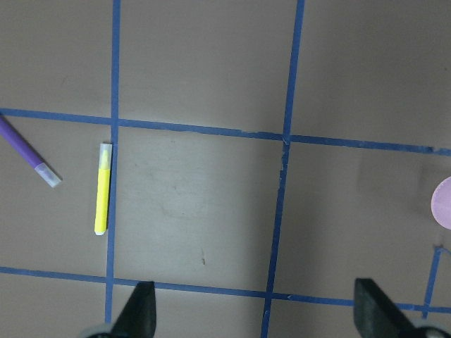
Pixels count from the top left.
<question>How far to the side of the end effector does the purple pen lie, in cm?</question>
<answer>32 to the left</answer>
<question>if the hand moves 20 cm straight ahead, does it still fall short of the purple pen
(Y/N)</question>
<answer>Y</answer>
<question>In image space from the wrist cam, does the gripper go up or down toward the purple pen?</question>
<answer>up</answer>
